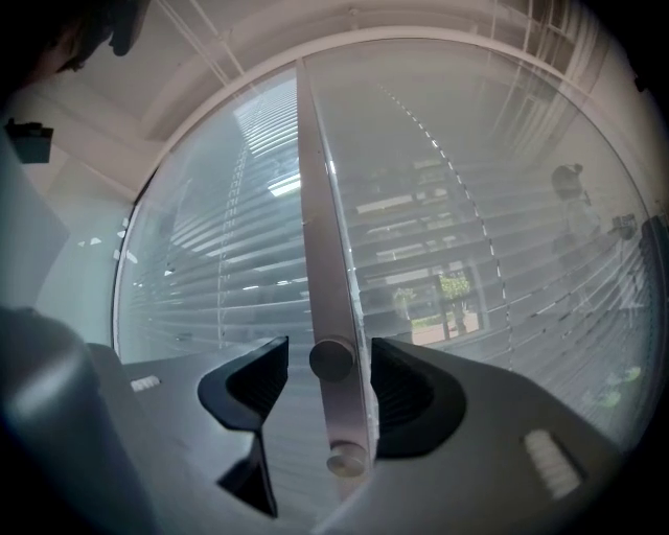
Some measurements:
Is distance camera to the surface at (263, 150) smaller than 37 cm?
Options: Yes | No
Yes
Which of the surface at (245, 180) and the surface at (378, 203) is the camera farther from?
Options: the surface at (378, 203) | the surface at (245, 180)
the surface at (245, 180)
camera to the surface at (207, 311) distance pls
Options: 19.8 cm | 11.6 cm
19.8 cm
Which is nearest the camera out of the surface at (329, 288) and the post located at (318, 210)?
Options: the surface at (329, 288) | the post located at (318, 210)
the surface at (329, 288)
